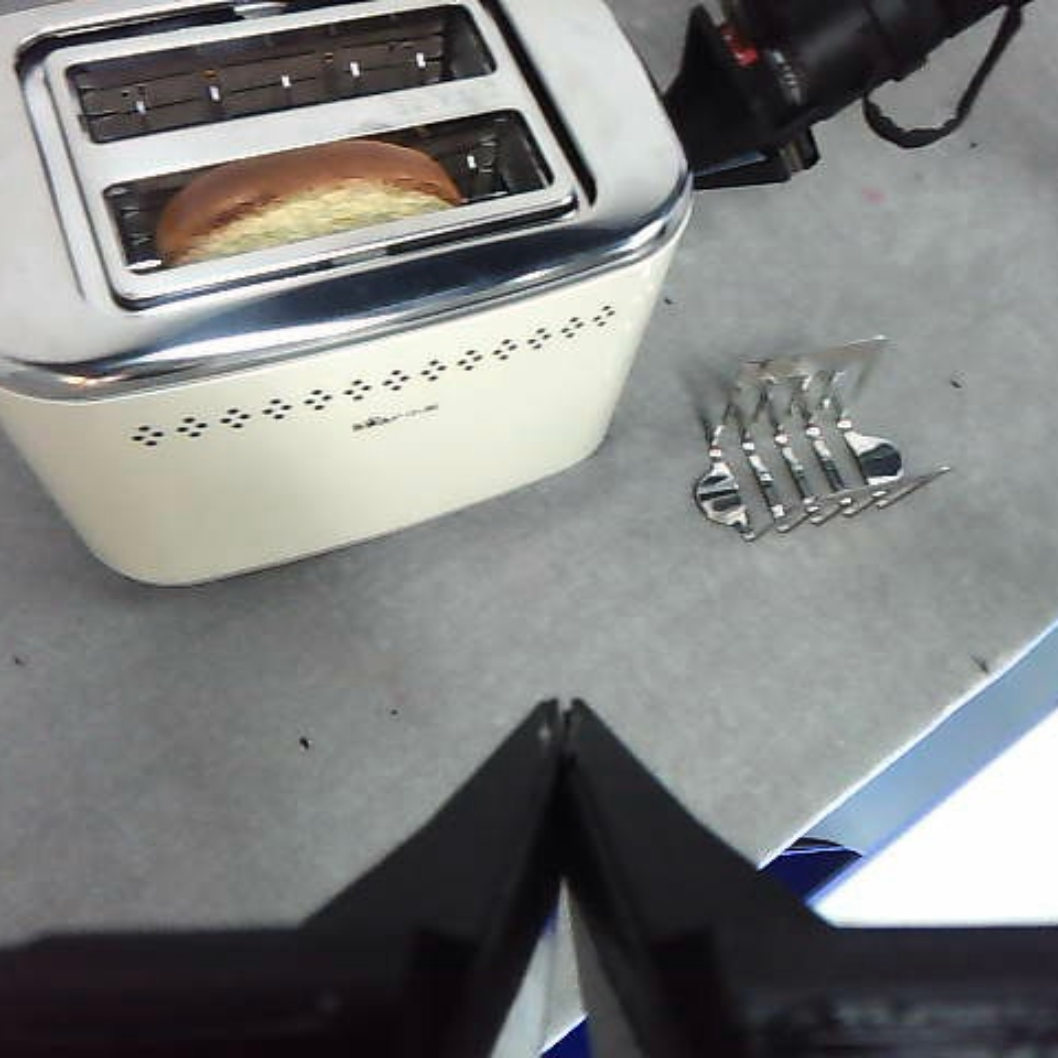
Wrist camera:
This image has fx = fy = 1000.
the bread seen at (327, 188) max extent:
9.1 cm
